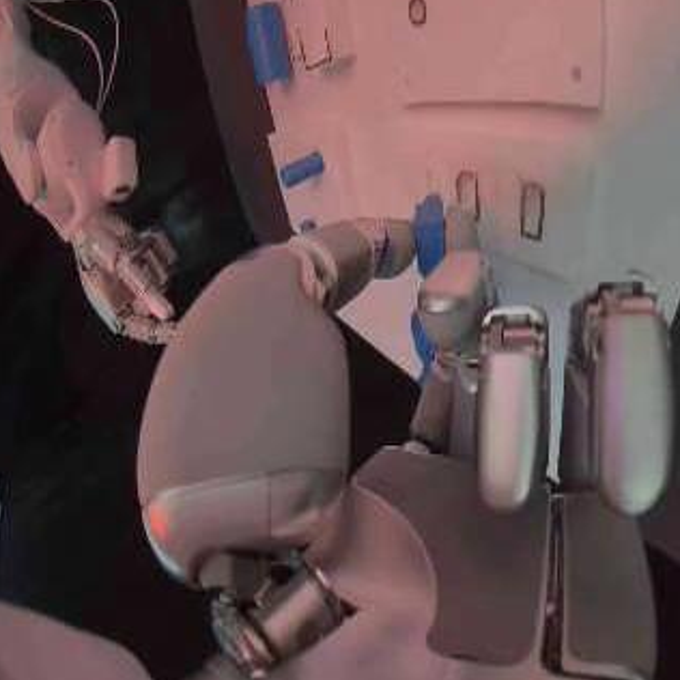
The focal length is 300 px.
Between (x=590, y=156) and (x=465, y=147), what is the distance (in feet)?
0.209

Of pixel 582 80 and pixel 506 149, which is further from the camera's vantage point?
pixel 506 149

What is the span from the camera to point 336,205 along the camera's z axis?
25.8 centimetres

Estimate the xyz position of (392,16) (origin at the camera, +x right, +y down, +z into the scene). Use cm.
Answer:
(2.2, -13.7, 11.3)

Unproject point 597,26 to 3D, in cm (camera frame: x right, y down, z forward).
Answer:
(8.6, -8.5, 4.8)

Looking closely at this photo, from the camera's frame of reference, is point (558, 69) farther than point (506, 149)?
No

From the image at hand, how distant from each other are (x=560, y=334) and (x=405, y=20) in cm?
16.3

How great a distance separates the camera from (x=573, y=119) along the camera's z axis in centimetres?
7.6

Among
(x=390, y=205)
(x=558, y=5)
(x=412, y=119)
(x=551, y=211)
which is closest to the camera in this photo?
(x=558, y=5)

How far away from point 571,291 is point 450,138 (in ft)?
0.299

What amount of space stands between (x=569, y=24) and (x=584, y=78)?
1.8 cm

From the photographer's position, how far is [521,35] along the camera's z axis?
0.072m

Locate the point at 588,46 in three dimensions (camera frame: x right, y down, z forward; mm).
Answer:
(85, -82, 54)

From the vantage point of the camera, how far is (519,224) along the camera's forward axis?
0.395 ft

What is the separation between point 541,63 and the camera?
0.236 ft

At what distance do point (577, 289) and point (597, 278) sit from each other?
0.040 feet

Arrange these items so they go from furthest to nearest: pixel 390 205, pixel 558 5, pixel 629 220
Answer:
pixel 390 205, pixel 629 220, pixel 558 5

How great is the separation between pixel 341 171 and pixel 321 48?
0.280 ft

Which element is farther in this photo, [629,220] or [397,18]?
[397,18]

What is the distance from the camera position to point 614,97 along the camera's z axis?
58 mm

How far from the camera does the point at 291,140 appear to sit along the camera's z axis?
0.275 metres

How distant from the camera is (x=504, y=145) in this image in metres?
0.107

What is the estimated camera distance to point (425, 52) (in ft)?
0.364
